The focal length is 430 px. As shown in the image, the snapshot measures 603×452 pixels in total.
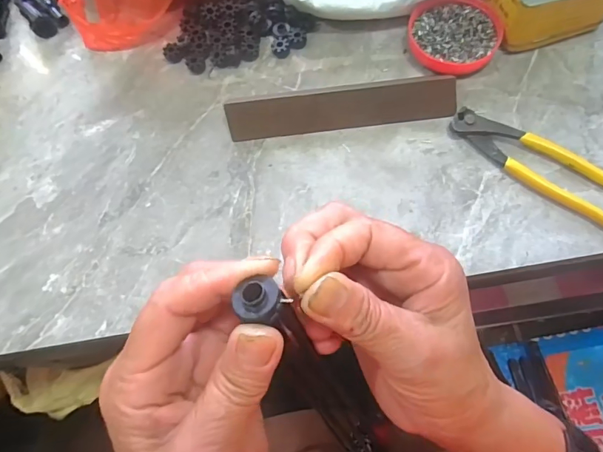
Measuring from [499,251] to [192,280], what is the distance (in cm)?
27.0

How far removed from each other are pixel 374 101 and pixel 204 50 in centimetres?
19.0

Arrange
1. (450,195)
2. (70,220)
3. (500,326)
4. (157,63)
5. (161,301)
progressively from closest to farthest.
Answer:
(161,301) < (450,195) < (70,220) < (157,63) < (500,326)

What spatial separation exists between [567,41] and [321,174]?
29.6cm

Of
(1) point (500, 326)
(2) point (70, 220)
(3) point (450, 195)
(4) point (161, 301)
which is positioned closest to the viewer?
(4) point (161, 301)

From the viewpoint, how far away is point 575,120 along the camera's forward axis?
1.271 ft

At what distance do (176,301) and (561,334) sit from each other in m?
1.123

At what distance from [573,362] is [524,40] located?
0.907 metres

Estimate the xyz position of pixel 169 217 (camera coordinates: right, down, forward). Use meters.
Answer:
(-0.118, -0.009, 0.405)

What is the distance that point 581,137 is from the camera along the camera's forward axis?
38.1 cm

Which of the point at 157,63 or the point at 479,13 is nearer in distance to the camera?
the point at 479,13

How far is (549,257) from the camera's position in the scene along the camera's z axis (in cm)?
34.4

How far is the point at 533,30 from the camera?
1.304 feet

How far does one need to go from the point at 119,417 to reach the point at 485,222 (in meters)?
0.303

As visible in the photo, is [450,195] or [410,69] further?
[410,69]

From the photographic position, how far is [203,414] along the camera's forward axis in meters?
0.178

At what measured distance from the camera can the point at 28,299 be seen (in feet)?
1.298

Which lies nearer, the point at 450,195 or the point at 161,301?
the point at 161,301

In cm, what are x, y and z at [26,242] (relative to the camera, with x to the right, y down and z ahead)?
(-24.4, 1.3, 41.4)

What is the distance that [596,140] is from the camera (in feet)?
1.236

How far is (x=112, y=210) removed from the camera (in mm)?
413

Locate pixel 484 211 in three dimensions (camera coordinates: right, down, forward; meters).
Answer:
(0.161, -0.013, 0.368)

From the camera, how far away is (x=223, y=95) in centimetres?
44.6
